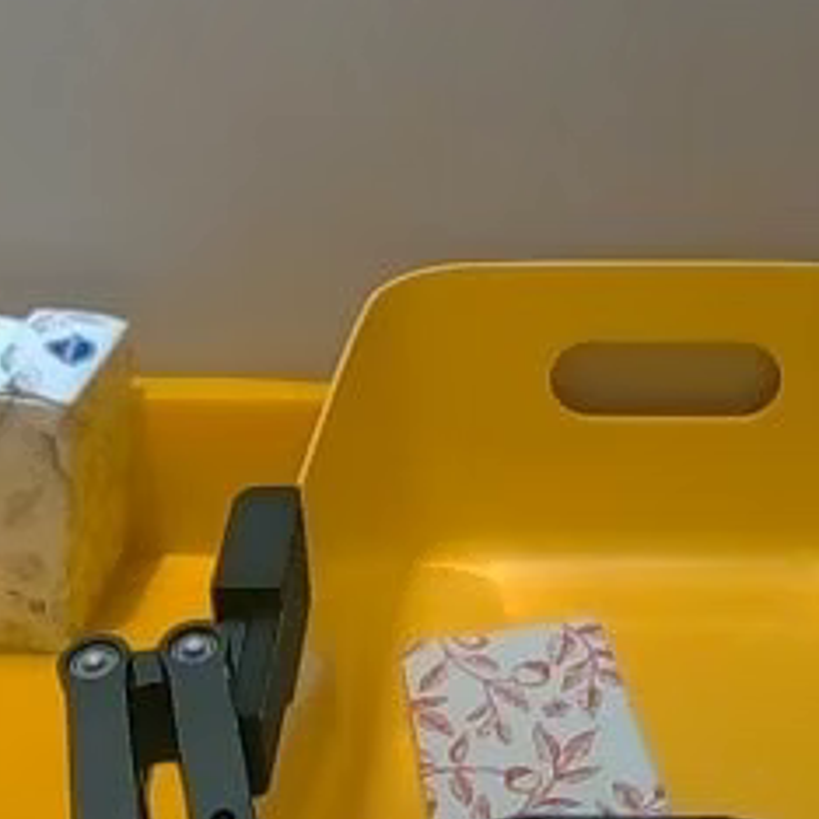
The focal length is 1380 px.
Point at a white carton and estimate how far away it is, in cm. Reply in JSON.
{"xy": [50, 407], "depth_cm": 42.2}
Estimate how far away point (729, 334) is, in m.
0.479
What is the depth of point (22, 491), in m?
0.433
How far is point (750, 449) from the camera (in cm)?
49.4
